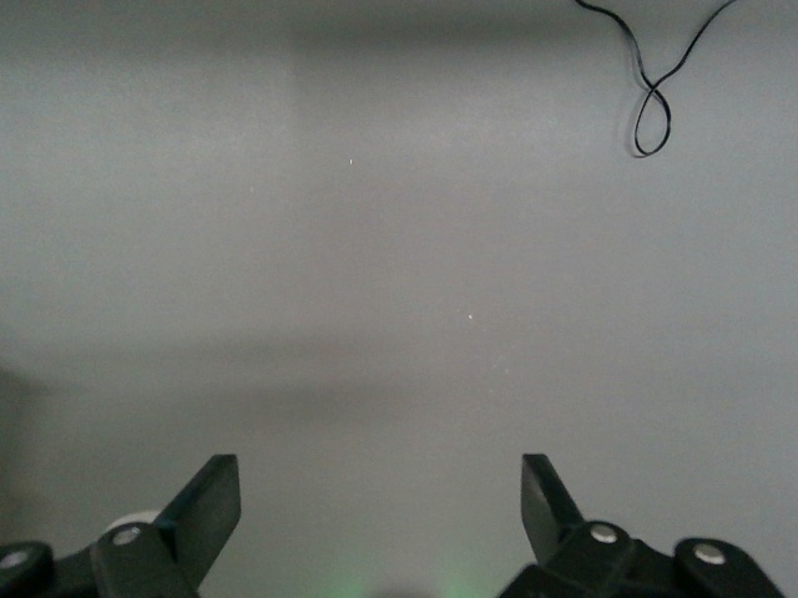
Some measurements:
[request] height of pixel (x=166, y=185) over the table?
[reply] 0.0 cm
